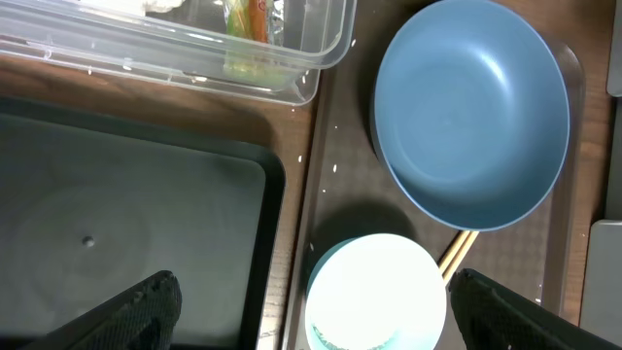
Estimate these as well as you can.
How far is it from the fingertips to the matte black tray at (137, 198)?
approx. 20.2 cm
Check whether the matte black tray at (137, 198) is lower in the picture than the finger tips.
no
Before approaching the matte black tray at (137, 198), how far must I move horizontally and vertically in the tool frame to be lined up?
left by 13.6 cm and down by 5.2 cm
